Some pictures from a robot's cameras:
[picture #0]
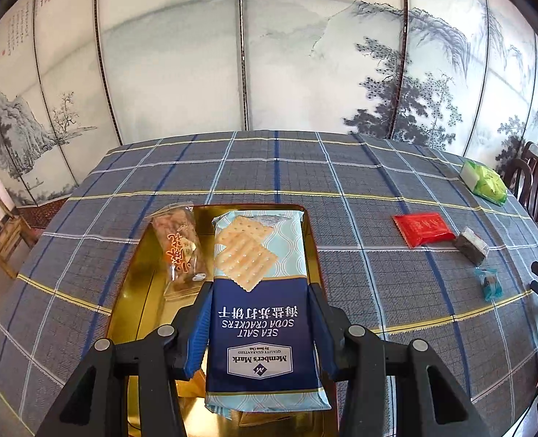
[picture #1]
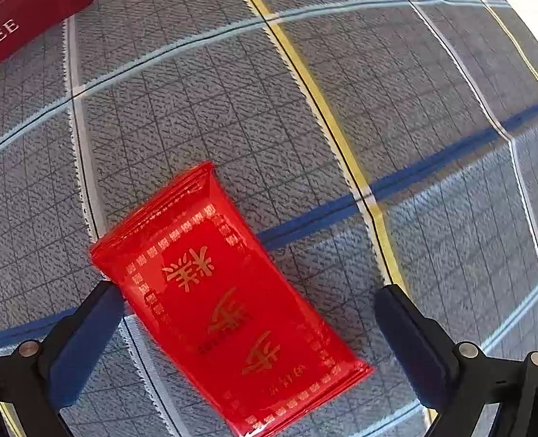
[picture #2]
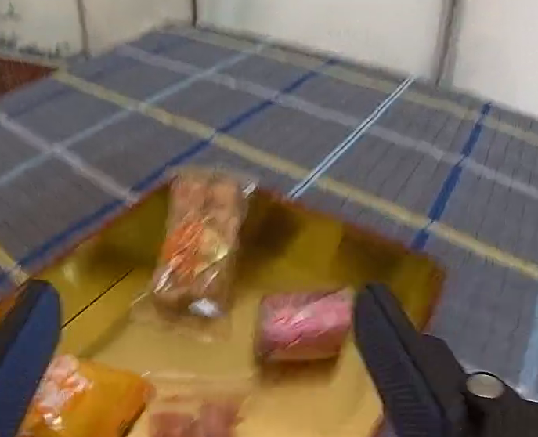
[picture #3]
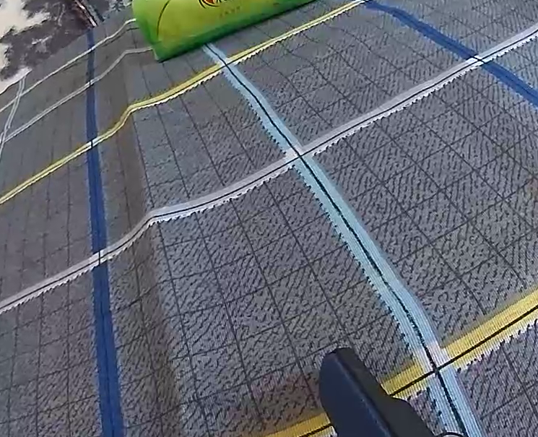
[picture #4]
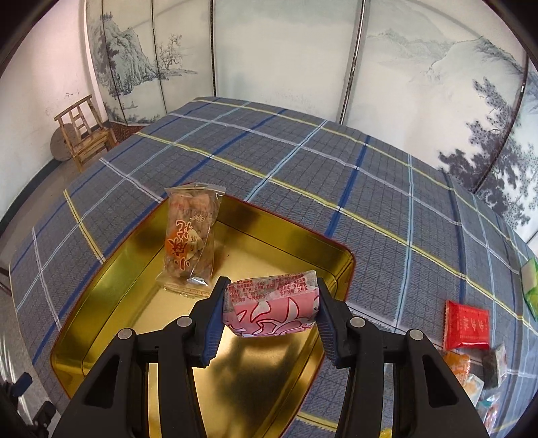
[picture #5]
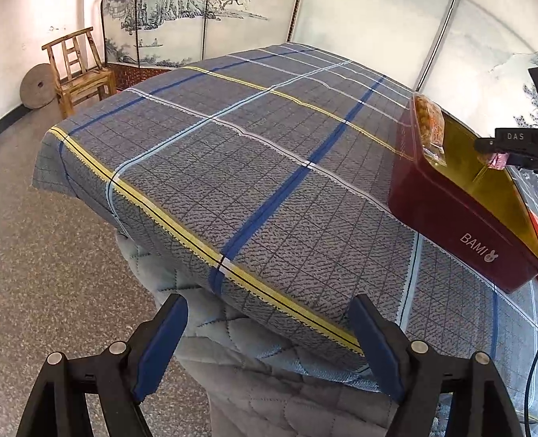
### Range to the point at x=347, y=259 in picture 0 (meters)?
Approximately 0.253 m.

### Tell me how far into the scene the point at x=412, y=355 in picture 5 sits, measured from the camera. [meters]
Approximately 0.061 m.

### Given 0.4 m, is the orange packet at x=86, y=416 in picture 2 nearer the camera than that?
Yes.

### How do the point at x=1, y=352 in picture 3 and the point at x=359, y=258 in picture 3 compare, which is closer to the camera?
The point at x=359, y=258 in picture 3.

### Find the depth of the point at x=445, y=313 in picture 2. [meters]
Approximately 0.292 m.

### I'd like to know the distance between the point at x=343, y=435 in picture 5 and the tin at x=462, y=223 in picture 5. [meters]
Approximately 0.194 m.

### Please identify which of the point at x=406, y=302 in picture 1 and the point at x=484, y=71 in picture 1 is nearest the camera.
The point at x=406, y=302 in picture 1.

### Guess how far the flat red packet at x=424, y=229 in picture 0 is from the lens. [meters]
Approximately 0.271 m.

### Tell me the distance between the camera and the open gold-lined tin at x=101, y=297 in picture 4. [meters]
Approximately 0.131 m.

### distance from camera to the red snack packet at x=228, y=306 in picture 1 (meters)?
Approximately 0.100 m.

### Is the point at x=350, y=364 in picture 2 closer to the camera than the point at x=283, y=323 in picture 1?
No.

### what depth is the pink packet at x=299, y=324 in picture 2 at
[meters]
Approximately 0.242 m.

